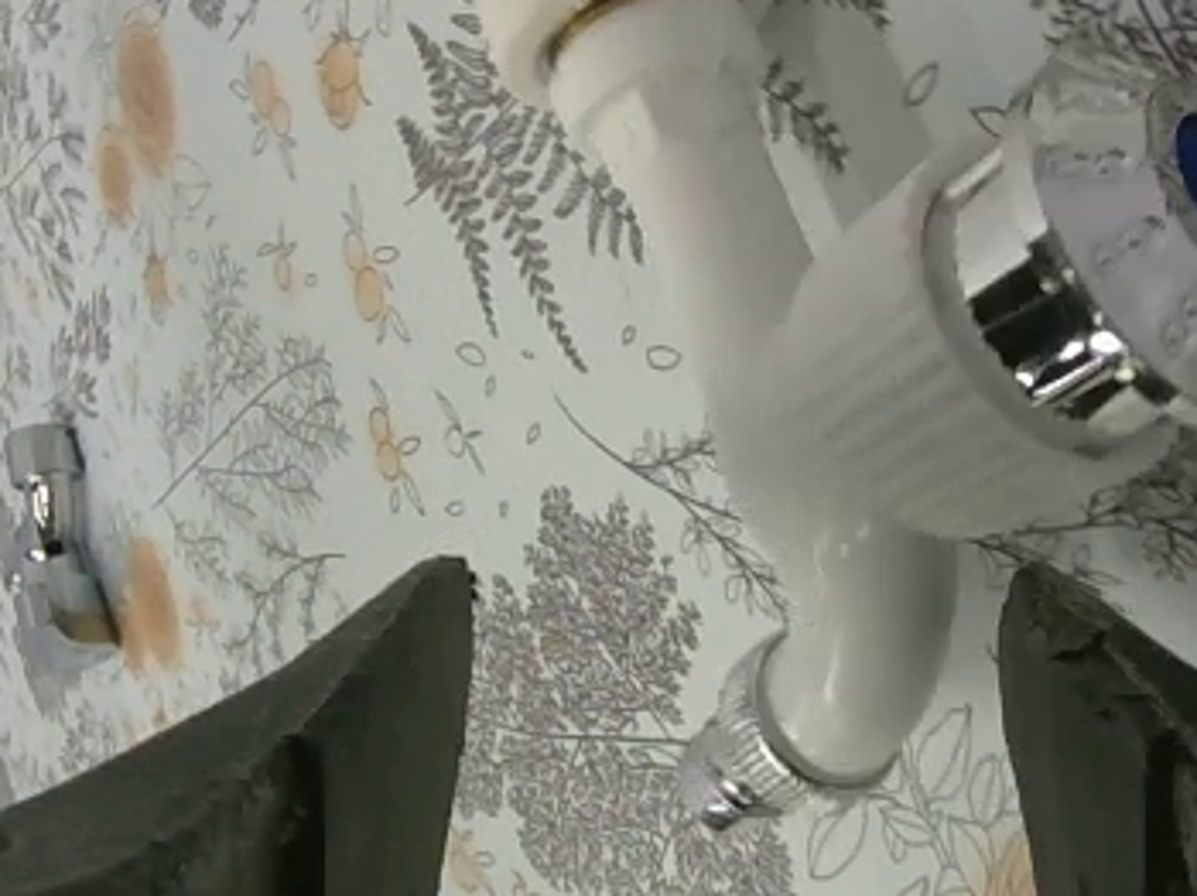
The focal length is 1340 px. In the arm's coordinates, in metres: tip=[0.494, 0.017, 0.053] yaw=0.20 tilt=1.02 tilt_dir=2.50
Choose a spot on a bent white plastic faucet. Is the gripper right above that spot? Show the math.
Bent white plastic faucet: pixel (1082, 288)
Going straight down, the gripper lands at: (782, 582)
Gap right in the image: about 0.041 m
Gap up in the image: about 0.037 m
Image right, in the arm's axes = (cos(yaw), sin(yaw)) = (cos(0.20), sin(0.20)) = (0.980, 0.199)
Image up, in the arm's axes = (-sin(yaw), cos(yaw)) = (-0.199, 0.980)
Move = gap right * image right + gap up * image up = 0.041 * (0.980, 0.199) + 0.037 * (-0.199, 0.980) = (0.033, 0.044) m
Goal = tip + move = (0.494, 0.017) + (0.033, 0.044) = (0.527, 0.061) m
Length of the move = sqrt(0.033^2 + 0.044^2) = 0.055 m
Lined up (within 0.02 m)? 0.055 >= 0.02, so no
